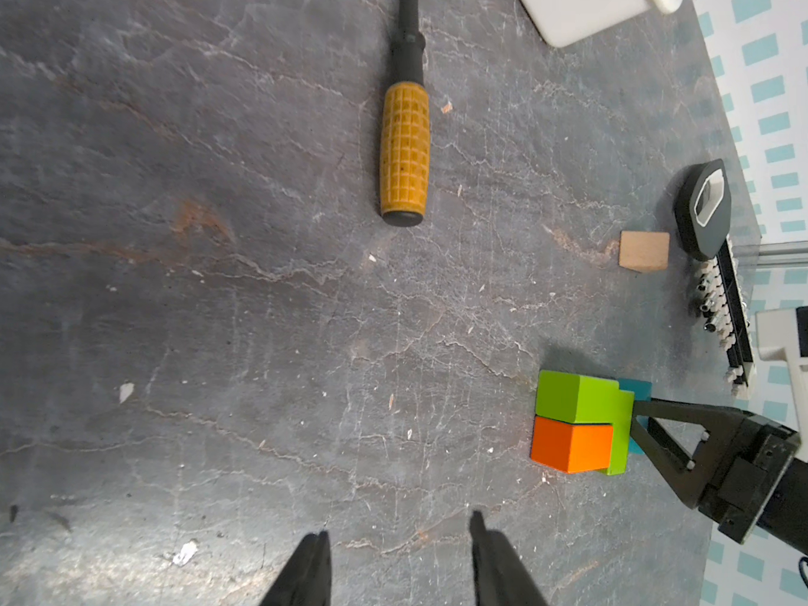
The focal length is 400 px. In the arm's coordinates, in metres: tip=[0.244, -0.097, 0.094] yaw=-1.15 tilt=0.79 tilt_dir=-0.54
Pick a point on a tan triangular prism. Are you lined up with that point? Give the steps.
Tan triangular prism: pixel (643, 250)
Going straight down, the gripper lands at: (264, 463)
Offset right in the image ~ 0.328 m
Offset up in the image ~ 0.109 m
Image right, in the arm's axes = (cos(yaw), sin(yaw)) = (cos(-1.15), sin(-1.15)) = (0.408, -0.913)
Image up, in the arm's axes = (-sin(yaw), cos(yaw)) = (0.913, 0.408)
Move = offset right * image right + offset up * image up = 0.328 * (0.408, -0.913) + 0.109 * (0.913, 0.408) = (0.233, -0.255) m
Goal = tip + move = (0.244, -0.097) + (0.233, -0.255) = (0.477, -0.352) m
Length of the move = sqrt(0.233**2 + (-0.255)**2) = 0.345 m
Lined up (within 0.02 m)? 0.345 >= 0.02, so no
